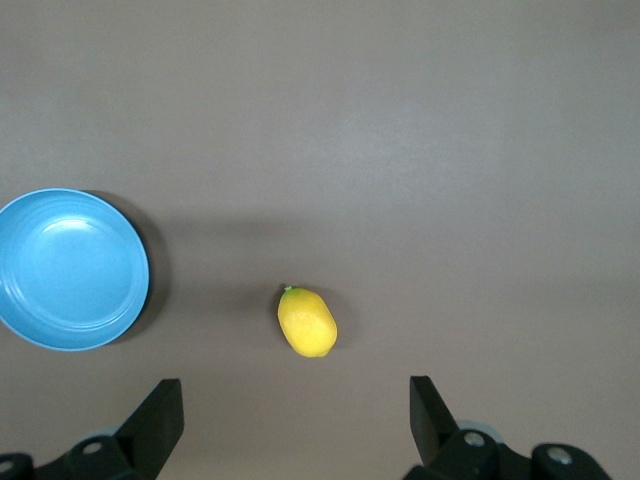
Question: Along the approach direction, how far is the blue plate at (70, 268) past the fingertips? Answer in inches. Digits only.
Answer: 12

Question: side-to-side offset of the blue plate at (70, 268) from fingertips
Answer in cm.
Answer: 30 to the left

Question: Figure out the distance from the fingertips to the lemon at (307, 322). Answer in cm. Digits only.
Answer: 27

